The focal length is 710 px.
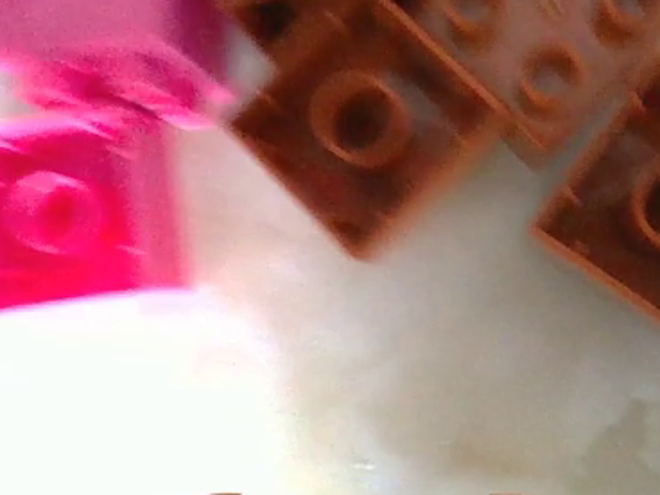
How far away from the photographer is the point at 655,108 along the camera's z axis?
103 millimetres

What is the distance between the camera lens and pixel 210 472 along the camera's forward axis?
0.434 ft

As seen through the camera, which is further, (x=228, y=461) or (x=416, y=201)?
(x=228, y=461)

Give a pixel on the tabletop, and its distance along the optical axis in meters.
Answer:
[522, 406], 0.122 meters

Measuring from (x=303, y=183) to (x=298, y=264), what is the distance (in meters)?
0.026

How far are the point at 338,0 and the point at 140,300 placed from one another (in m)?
0.067

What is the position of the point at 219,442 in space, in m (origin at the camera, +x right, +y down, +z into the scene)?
(-0.021, 0.037, 0.132)

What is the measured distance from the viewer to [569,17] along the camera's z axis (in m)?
0.104

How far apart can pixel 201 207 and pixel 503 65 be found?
0.062 m

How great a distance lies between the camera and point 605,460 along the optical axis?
0.391ft

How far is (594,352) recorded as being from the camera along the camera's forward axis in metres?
0.121

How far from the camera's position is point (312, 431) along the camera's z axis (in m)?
0.129

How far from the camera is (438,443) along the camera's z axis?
12.5cm

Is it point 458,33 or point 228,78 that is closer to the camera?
point 458,33

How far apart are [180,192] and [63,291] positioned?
31mm

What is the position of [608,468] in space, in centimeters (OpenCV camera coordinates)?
(4.8, 3.8, 11.9)

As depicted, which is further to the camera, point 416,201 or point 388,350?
point 388,350

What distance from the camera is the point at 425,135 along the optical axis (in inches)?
4.51
